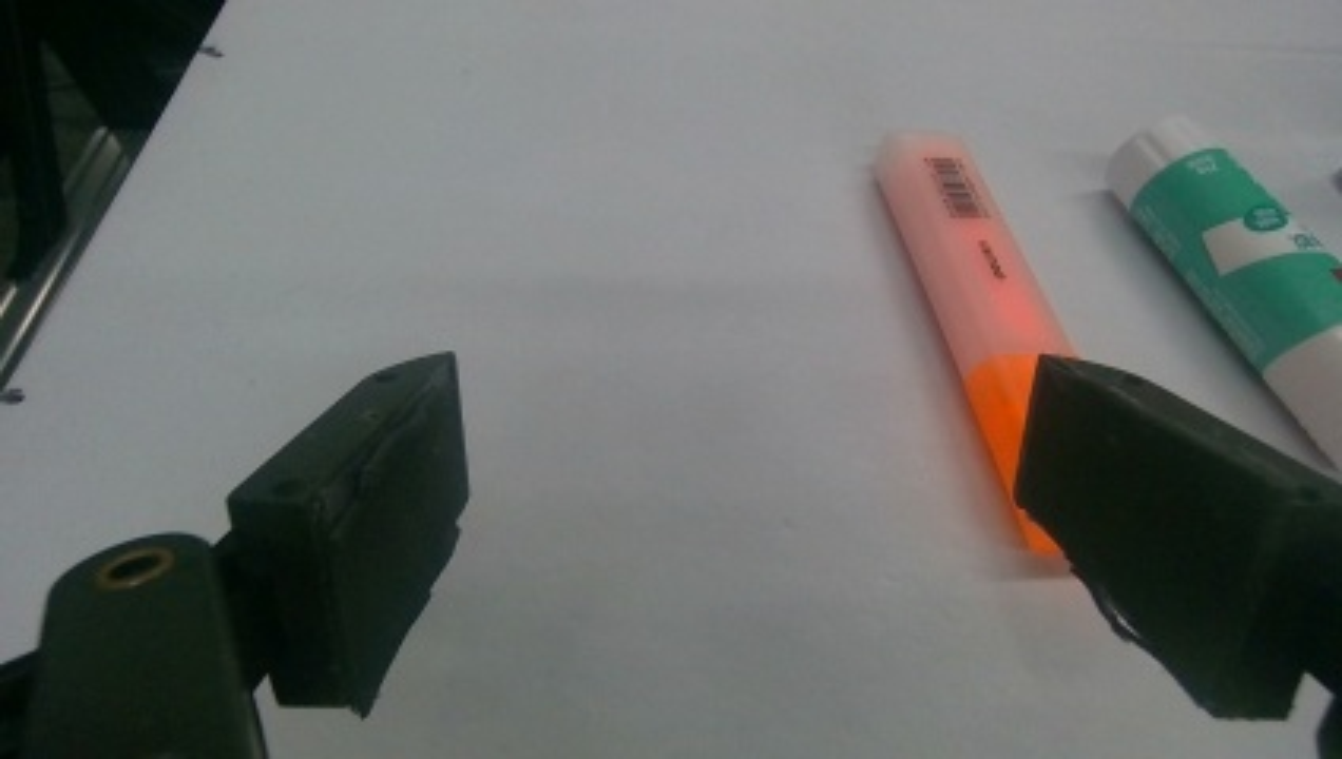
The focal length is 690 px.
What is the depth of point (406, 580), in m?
0.077
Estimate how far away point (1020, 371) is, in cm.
14.3
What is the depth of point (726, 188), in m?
0.191
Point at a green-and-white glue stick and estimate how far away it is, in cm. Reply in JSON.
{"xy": [1254, 264], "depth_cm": 16.1}
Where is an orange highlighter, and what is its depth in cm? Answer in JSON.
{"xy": [995, 314], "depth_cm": 15.2}
